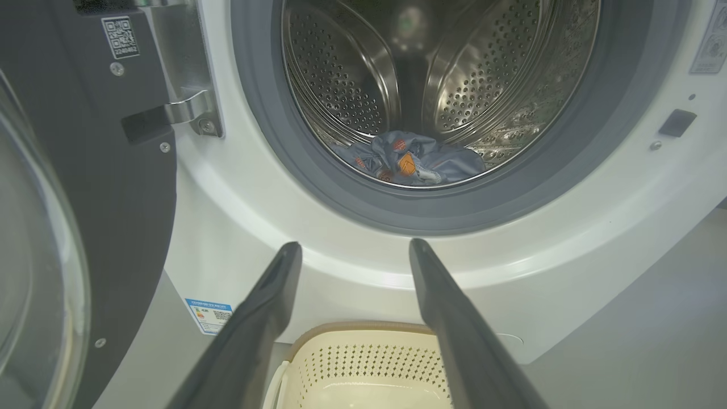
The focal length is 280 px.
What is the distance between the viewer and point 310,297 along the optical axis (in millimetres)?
347

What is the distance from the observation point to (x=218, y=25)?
177 mm

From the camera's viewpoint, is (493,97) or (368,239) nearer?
(368,239)

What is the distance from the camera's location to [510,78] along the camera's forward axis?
18.82 inches

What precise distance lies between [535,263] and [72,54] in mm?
399

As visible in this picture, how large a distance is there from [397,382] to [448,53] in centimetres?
54.6

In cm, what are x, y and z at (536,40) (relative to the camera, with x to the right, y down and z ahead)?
(28.3, -25.9, 44.6)

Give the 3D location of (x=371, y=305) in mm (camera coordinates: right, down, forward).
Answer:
(9, 140, 357)

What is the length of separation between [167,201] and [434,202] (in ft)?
0.796

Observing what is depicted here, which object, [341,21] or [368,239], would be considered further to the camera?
[341,21]

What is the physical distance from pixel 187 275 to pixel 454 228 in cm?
31.5

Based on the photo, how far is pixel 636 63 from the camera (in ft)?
0.617

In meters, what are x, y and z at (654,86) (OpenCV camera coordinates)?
(0.215, -0.083, 0.195)

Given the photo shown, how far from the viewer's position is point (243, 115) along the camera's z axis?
0.710 ft

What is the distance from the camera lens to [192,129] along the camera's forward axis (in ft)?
0.722

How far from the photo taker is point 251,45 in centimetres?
18.4

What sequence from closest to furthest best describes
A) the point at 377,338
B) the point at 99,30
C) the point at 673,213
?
the point at 99,30
the point at 673,213
the point at 377,338

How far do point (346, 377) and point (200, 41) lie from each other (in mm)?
462

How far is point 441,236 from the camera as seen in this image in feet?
0.986

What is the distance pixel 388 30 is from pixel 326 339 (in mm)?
469

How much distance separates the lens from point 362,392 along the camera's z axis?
16.71 inches

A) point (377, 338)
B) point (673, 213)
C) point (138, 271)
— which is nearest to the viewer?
point (138, 271)
